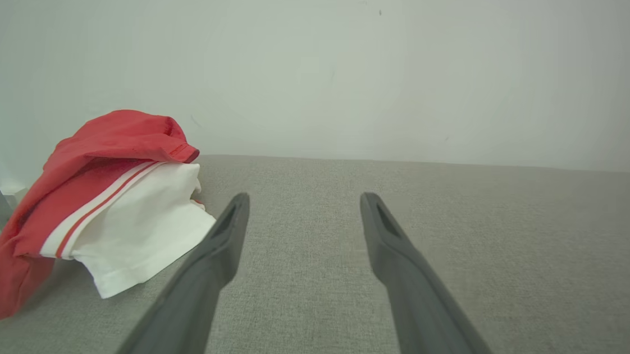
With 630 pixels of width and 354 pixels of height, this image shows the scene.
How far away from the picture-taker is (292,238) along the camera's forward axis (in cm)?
28.0

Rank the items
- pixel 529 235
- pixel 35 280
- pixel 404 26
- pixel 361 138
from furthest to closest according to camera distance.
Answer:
pixel 361 138 > pixel 404 26 > pixel 529 235 > pixel 35 280

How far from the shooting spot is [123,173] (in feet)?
0.779

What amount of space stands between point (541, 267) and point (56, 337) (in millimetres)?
425

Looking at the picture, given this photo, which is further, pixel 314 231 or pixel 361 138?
pixel 361 138

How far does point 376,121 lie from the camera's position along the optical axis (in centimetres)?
61.8

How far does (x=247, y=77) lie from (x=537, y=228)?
55.5cm

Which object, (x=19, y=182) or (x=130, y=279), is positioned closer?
(x=130, y=279)

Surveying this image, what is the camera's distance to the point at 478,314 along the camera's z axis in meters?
0.212

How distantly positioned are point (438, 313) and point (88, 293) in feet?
0.956

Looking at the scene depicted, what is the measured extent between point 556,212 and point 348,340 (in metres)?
0.320

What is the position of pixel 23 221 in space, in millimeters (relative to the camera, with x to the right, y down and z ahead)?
(-229, 34, 189)

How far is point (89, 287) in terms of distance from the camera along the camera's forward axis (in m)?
0.226

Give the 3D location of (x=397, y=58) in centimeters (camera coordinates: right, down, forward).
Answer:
(16.5, -24.0, 56.7)

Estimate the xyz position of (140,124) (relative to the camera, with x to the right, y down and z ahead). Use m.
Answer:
(-0.197, -0.059, 0.295)

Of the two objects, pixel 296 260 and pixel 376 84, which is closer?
pixel 296 260

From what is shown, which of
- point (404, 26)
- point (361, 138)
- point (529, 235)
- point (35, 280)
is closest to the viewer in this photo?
point (35, 280)

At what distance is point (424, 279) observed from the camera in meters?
0.071

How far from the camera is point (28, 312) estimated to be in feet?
0.664

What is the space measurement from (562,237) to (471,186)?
121 millimetres

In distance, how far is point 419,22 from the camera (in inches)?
21.32

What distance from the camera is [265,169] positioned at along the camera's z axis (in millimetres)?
431

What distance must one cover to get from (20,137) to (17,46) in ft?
0.765
